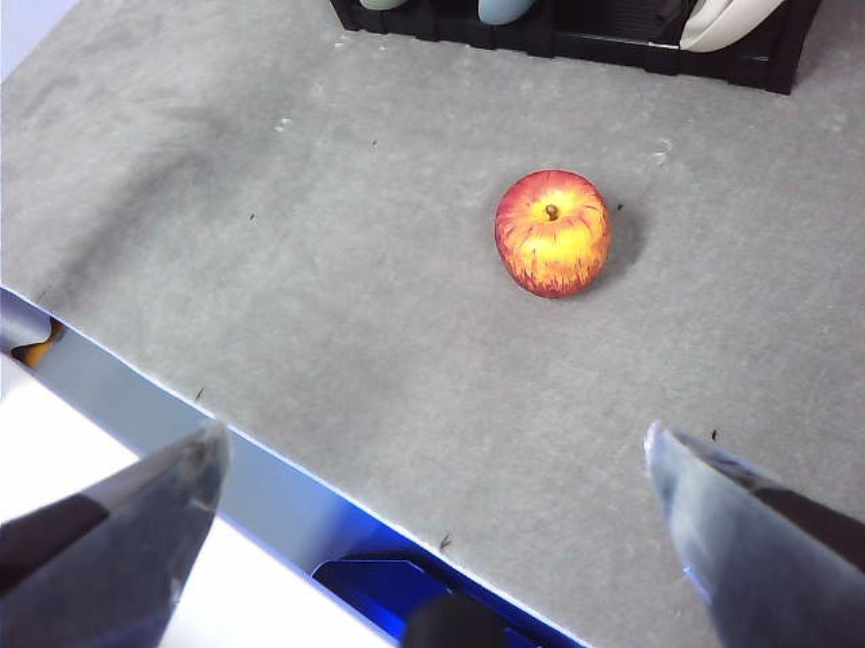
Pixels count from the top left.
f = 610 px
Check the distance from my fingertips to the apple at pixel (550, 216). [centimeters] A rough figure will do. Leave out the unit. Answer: 25
